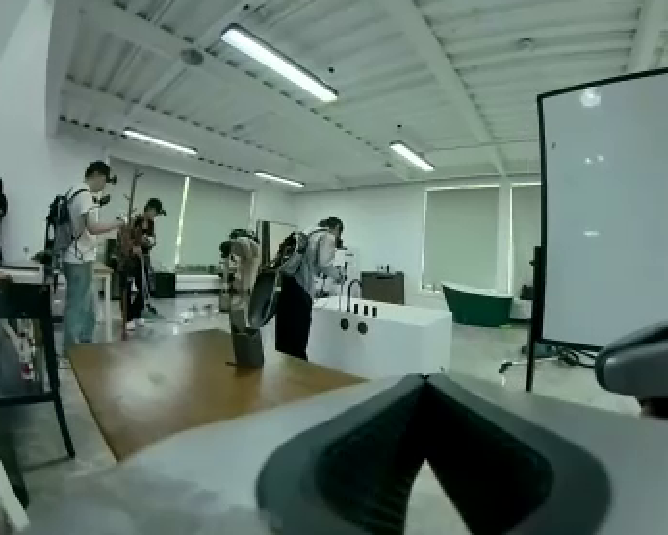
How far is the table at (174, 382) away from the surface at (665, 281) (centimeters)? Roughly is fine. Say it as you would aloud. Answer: One hundred thirty-six centimetres.
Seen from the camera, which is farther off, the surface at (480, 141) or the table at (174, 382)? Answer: The surface at (480, 141).
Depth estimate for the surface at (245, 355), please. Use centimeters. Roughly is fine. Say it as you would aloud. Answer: Eighty-nine centimetres.
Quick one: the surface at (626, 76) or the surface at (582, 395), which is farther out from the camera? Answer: The surface at (582, 395).
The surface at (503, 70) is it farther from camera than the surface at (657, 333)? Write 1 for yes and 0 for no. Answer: 1
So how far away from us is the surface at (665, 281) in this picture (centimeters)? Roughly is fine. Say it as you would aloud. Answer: Forty-eight centimetres.
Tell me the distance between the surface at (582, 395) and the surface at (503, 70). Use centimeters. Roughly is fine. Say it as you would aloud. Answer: Three hundred centimetres.
